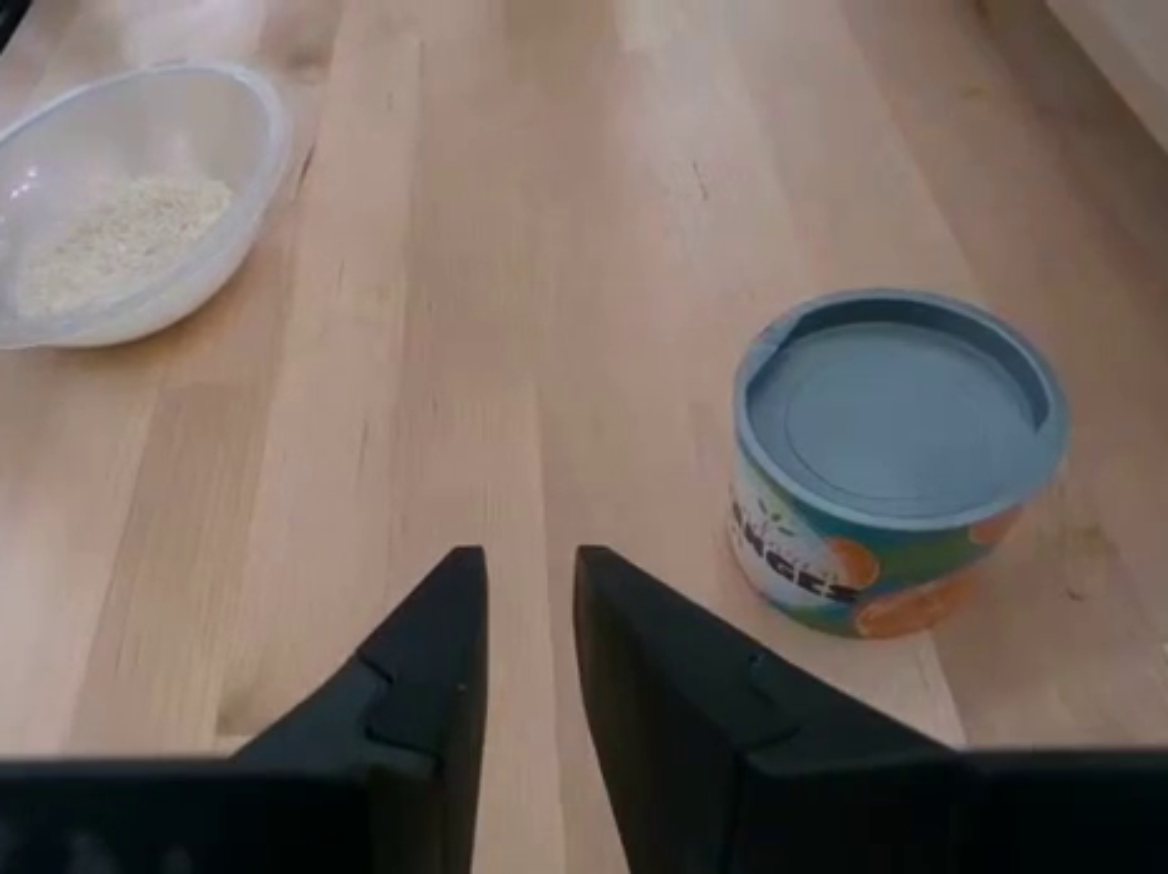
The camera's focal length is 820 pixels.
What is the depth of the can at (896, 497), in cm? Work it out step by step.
True span: about 8.3 cm
Opposite edges: (891, 635), (905, 289)
Span in the image = sqrt((905 - 891)^2 + (635 - 289)^2) = 346 px
Distance = focal length * true span / span in the image = 820 * 8.3 / 346 = 19.7 cm
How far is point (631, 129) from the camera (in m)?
0.33
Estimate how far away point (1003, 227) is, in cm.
26.4
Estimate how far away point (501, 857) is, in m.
0.19
